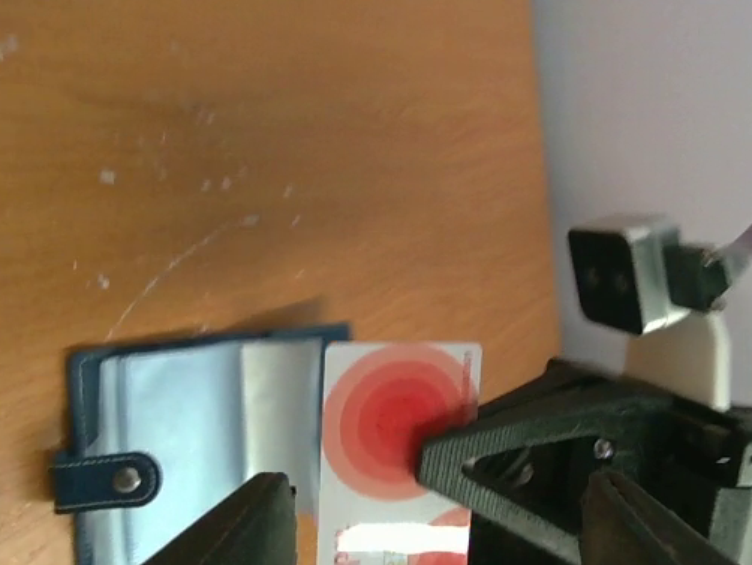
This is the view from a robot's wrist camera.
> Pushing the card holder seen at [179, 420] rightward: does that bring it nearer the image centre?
yes
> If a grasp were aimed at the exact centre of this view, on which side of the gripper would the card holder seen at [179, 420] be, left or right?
left
